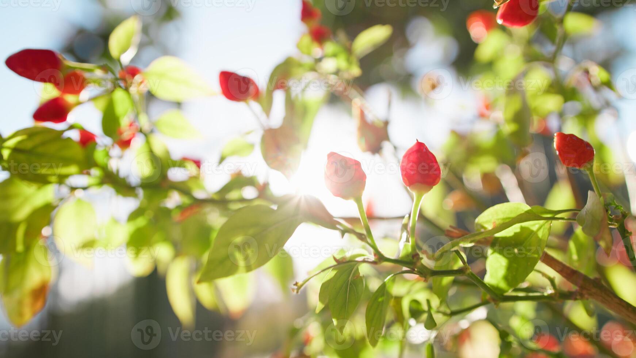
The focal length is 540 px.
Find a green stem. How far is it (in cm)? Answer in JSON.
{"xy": [367, 226], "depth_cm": 16.7}
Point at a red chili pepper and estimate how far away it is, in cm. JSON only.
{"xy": [37, 65], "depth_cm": 20.9}
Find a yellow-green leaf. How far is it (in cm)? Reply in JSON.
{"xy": [175, 80], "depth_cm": 23.3}
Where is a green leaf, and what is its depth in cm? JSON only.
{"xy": [498, 227], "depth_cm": 15.3}
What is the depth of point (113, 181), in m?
0.226
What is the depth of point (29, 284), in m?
0.226
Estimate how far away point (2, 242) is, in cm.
21.2
